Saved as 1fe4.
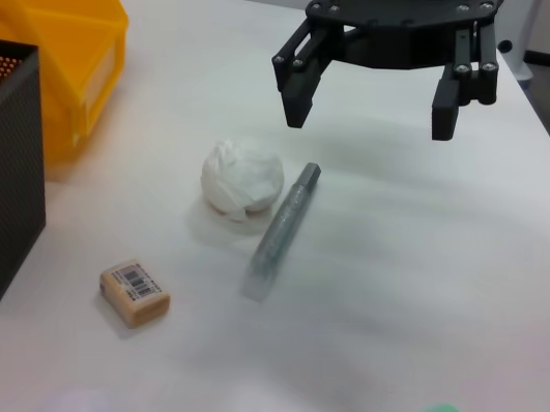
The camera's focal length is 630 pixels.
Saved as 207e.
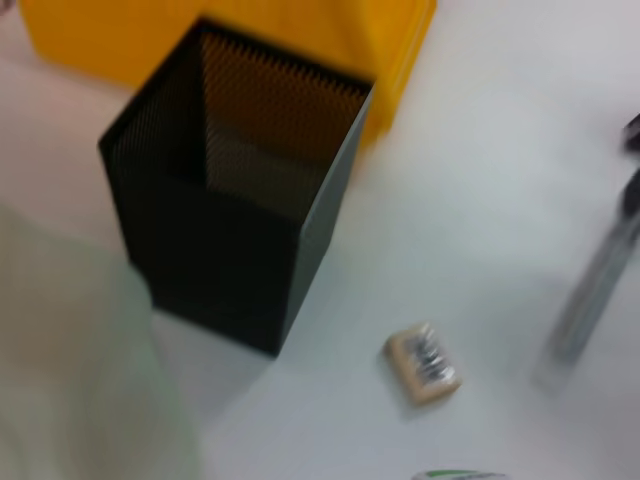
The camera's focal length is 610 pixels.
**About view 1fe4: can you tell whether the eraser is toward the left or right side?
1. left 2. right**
1. left

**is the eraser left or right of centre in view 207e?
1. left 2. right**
2. right

